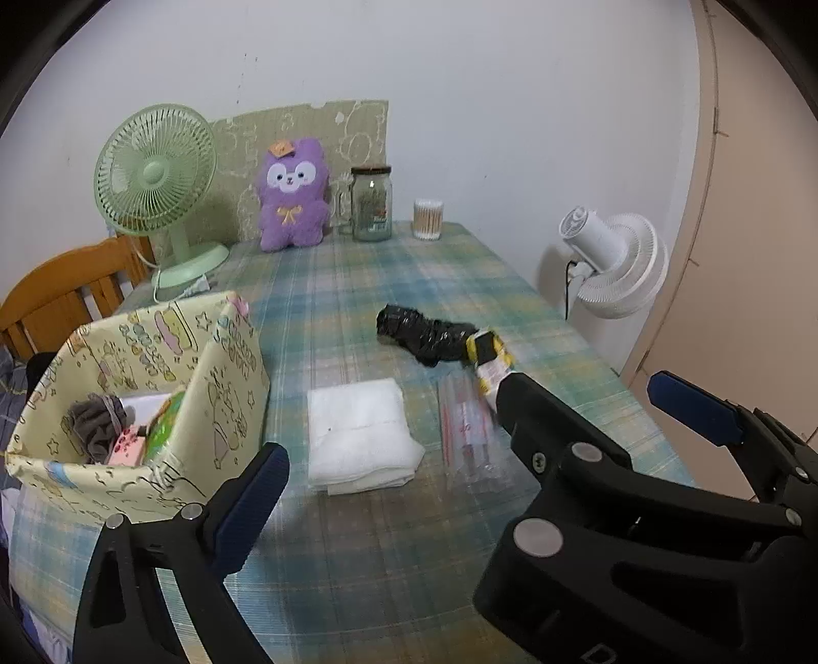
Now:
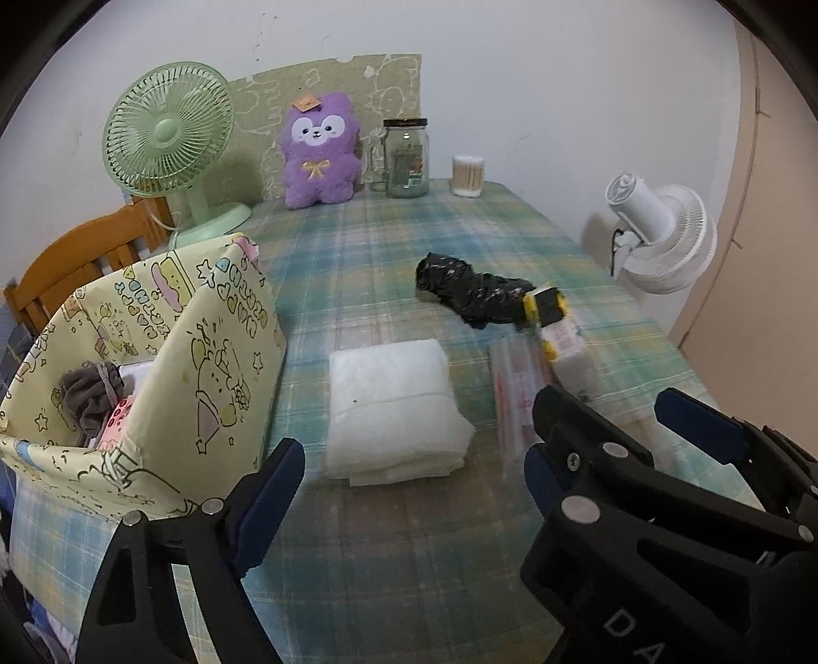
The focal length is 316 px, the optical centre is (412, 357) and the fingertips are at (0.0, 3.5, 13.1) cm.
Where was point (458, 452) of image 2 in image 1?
[411, 467]
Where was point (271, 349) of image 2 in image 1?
[259, 387]
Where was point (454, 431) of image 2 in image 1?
[408, 451]
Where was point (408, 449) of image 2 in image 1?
[373, 465]
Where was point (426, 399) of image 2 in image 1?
[386, 427]
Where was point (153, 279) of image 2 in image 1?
[156, 325]
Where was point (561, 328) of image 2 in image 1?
[494, 366]
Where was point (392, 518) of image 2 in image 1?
[362, 519]
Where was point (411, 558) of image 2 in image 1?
[378, 550]
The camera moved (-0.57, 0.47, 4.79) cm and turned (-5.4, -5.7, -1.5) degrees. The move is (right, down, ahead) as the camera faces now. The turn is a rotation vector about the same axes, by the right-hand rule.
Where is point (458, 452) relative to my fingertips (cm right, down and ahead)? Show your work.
Match in image 1: (411, 467)
Lens distortion: too large to triangulate
Depth ~ 14.5 cm
Right of the camera ~ 2.2 cm
Down from the camera ~ 4.6 cm
Offset = (right, down, depth) - fingertips = (2.2, 4.6, 14.5) - (0.0, 3.5, 13.1) = (2.2, 1.1, 1.4) cm
Would closing now pinch that exact spot? maybe
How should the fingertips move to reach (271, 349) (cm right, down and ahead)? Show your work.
Match in image 1: (259, 387)
Lens distortion: too large to triangulate
Depth ~ 19.0 cm
Right of the camera ~ -9.2 cm
Down from the camera ~ -0.5 cm
Offset = (right, down, depth) - fingertips = (-9.2, -0.5, 19.0) - (0.0, 3.5, 13.1) = (-9.2, -4.0, 5.9) cm
Would closing now pinch that exact spot? no
